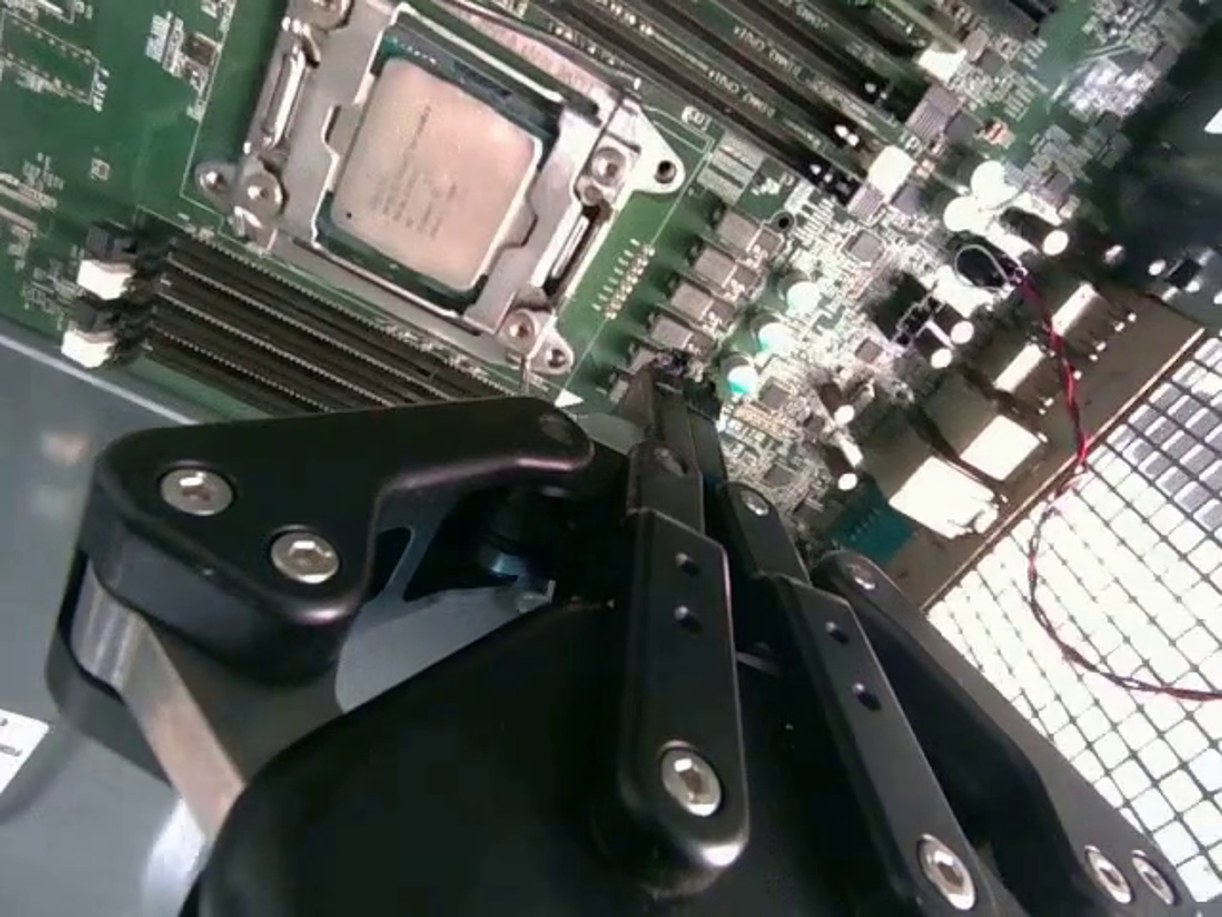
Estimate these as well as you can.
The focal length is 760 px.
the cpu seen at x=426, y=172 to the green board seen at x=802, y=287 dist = 9.5 cm.
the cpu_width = 3.9 cm.
